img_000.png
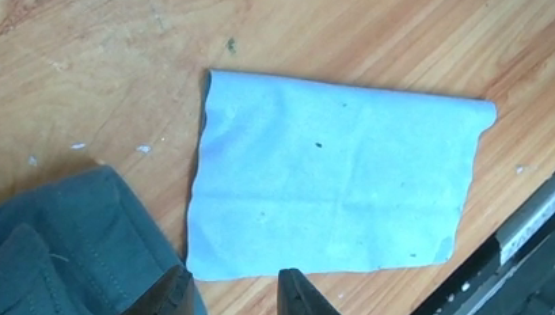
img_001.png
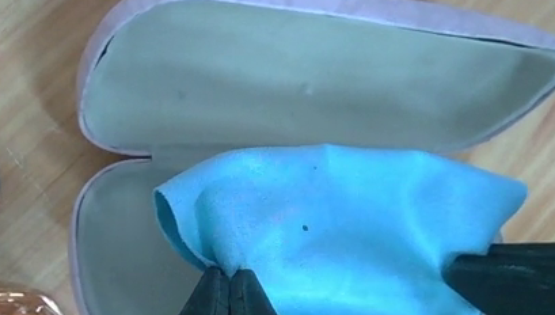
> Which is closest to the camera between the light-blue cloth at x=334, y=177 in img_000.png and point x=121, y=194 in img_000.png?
point x=121, y=194 in img_000.png
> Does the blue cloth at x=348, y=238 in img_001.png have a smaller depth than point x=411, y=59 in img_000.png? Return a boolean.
true
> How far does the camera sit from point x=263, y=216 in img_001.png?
approx. 15.0 cm
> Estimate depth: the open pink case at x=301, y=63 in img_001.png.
approx. 18.3 cm
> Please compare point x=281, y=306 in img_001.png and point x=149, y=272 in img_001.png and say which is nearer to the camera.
point x=281, y=306 in img_001.png
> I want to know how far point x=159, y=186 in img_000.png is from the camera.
approx. 19.3 cm
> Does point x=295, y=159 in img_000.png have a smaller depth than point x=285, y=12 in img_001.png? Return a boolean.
false
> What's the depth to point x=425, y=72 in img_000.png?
approx. 24.3 cm
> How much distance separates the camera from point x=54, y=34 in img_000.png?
approx. 16.5 cm
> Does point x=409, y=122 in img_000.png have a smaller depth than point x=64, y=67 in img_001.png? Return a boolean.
false
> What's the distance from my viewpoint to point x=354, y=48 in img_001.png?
approx. 18.5 cm
